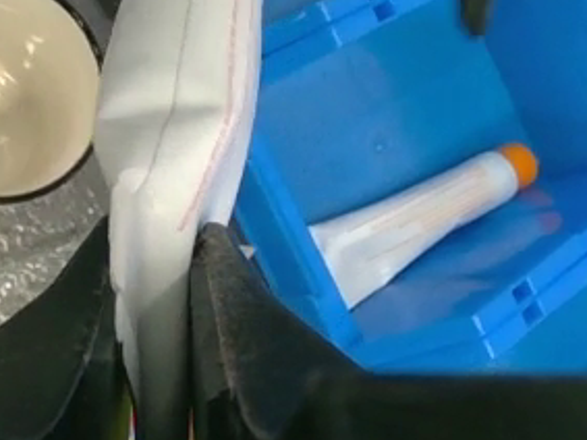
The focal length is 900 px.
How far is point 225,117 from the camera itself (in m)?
0.142

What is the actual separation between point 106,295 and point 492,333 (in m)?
0.329

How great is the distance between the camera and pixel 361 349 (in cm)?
43.8

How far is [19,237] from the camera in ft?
1.368

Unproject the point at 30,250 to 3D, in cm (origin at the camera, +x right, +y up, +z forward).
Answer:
(-12.6, -1.4, 41.9)

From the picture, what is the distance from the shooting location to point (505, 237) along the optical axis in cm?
49.7

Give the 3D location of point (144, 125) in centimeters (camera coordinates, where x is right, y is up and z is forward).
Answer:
(-2.3, 1.5, 13.7)

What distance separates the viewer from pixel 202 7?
0.155 metres

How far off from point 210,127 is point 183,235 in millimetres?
20

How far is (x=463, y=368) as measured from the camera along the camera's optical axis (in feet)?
1.371

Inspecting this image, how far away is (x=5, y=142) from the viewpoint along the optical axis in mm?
363

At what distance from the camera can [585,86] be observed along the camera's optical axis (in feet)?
1.769

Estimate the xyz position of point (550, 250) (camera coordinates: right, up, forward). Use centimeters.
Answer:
(11.9, -1.3, 44.4)

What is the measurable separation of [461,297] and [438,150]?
0.461 ft

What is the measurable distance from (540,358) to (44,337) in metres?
0.523

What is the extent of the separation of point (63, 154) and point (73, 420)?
27.8 cm

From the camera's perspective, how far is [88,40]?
340 mm

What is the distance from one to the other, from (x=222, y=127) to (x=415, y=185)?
39.2 cm
